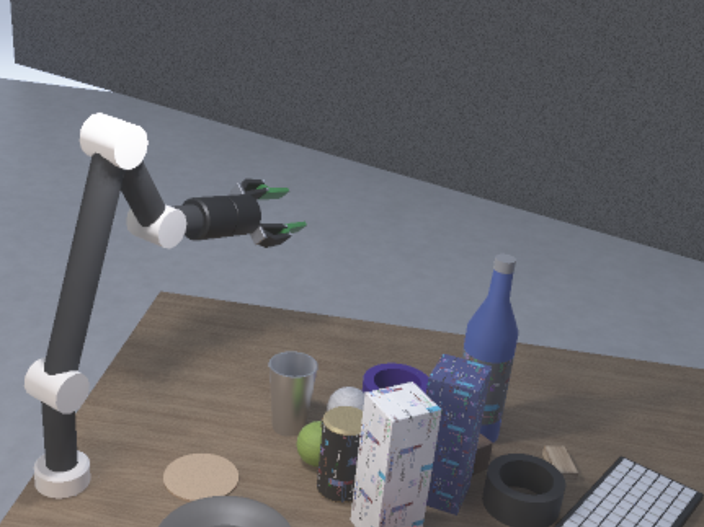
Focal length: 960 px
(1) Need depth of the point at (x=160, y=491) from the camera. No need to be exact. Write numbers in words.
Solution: Four feet
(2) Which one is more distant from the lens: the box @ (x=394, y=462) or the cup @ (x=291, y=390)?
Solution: The cup
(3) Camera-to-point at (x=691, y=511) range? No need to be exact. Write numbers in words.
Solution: Four feet
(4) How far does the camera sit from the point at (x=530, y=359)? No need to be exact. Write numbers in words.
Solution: Six feet
